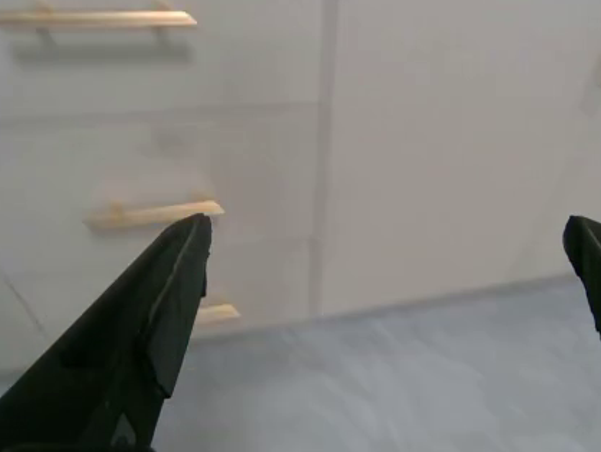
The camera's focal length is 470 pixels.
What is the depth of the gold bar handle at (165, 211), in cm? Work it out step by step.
True size ≈ 16.5 cm
Edges: (85, 219), (221, 206)
Apparent size = sqrt((221 - 85)^2 + (219 - 206)^2) = 137 px
Depth = focal length * true size / apparent size = 470 * 16.5 / 137 = 56.6 cm
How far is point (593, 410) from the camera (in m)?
0.914
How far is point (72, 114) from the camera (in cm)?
48.4
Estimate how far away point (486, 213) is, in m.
0.842
